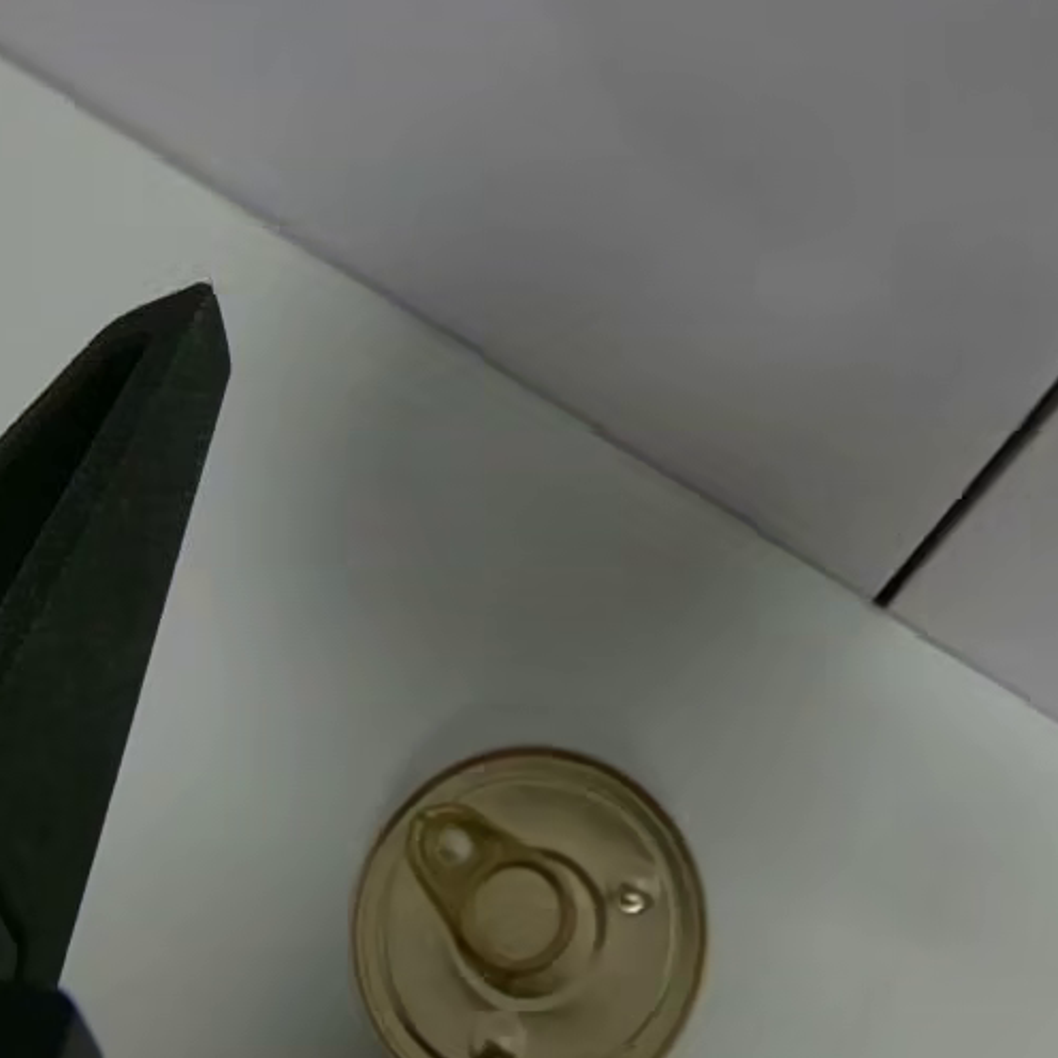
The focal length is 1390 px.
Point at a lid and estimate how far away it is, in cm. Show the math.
Location: (530, 905)
Edges: (355, 931), (704, 931)
Apparent span = 704 - 355 = 349 px
True span ≈ 6.5 cm
Distance from the camera = focal length · true span / apparent span = 1390 · 6.5 / 349 = 25.9 cm
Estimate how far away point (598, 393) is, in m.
0.34
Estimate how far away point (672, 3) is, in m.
0.23
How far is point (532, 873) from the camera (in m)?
0.26
